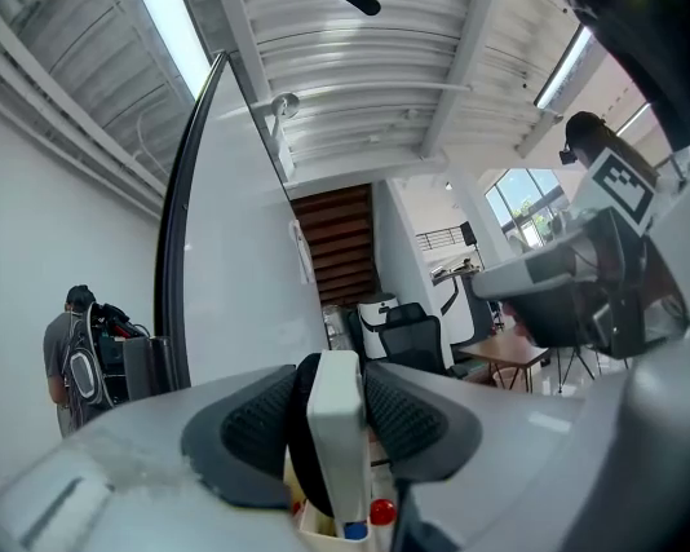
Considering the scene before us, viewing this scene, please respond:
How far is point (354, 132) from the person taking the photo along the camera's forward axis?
67.68 inches

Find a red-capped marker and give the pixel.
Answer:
(381,511)

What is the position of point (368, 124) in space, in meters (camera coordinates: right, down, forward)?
(0.277, -1.520, 1.664)

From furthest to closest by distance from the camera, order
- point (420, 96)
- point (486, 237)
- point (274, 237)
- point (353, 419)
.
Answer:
1. point (486, 237)
2. point (420, 96)
3. point (274, 237)
4. point (353, 419)

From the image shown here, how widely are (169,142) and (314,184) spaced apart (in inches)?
59.34

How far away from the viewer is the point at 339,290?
327.8 cm

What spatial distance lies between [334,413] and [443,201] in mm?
3637

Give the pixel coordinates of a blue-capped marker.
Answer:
[354,530]

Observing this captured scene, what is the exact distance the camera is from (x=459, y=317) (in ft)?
7.545

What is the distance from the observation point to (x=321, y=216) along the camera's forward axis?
8.069 ft

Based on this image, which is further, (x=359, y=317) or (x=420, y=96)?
(x=359, y=317)

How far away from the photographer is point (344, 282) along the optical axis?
3.284 metres

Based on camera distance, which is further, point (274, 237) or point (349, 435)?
point (274, 237)

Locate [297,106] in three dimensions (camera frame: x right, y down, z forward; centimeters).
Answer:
(-29.3, -114.9, 102.9)

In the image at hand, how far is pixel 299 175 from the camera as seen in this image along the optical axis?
6.129 feet

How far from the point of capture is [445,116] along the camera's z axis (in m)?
1.566

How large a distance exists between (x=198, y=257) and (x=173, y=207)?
0.050 meters

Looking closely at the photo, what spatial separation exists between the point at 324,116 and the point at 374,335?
2.534 m

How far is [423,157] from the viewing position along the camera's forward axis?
6.656ft
